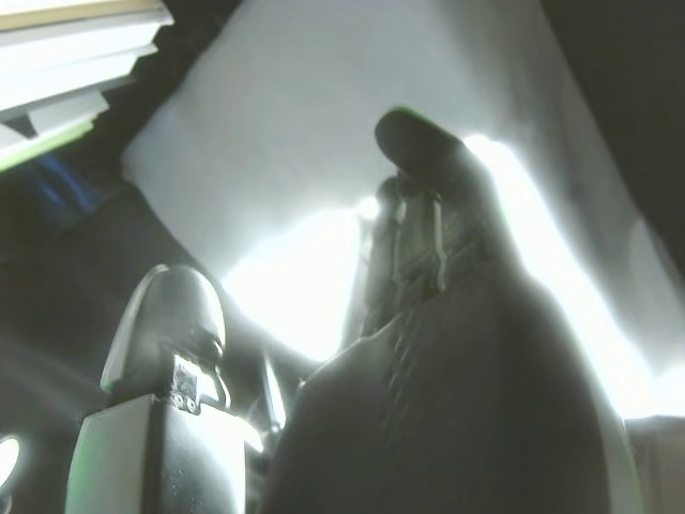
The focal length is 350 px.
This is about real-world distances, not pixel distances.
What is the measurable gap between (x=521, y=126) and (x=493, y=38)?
0.214 feet

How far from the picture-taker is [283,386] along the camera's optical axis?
0.659 m

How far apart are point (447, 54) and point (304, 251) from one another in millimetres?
269

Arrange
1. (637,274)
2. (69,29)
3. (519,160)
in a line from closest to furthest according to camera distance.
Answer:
(69,29), (519,160), (637,274)

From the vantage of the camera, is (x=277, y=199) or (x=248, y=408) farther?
(x=248, y=408)

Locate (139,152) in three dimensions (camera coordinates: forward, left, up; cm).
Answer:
(47.0, 30.4, 16.2)

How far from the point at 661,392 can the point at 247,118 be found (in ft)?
2.041

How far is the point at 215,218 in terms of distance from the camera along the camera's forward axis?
481mm

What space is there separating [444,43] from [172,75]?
11.45 inches

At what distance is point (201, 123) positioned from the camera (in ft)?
1.299

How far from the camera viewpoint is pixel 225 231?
0.488 metres

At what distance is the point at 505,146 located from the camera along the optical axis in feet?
0.895

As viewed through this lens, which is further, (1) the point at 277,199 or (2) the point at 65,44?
(1) the point at 277,199

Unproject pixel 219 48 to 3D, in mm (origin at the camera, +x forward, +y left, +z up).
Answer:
(335, 140, 215)

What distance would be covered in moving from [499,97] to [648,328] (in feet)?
1.168

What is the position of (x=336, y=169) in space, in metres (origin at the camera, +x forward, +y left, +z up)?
(0.351, 0.030, 0.103)

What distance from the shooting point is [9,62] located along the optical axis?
0.553ft

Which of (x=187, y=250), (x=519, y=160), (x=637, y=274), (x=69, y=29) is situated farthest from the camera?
(x=187, y=250)

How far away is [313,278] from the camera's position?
0.473 m

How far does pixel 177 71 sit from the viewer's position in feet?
1.198

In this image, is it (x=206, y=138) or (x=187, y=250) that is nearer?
(x=206, y=138)

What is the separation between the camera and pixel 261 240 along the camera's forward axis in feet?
1.524
